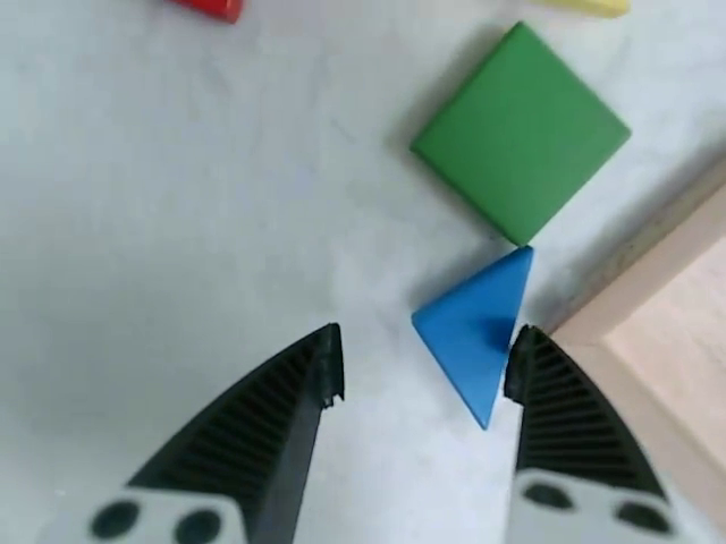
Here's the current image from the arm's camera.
teleop here, will the green square fit between the pads at 6cm open?
Yes

How far away does the green square sit from the point where this was shot?
11.8cm

How much distance separates the camera from the small blue triangle?
13.0cm

How far are the small blue triangle at (477, 334) and the green square at (521, 133) from each other?
5.0cm

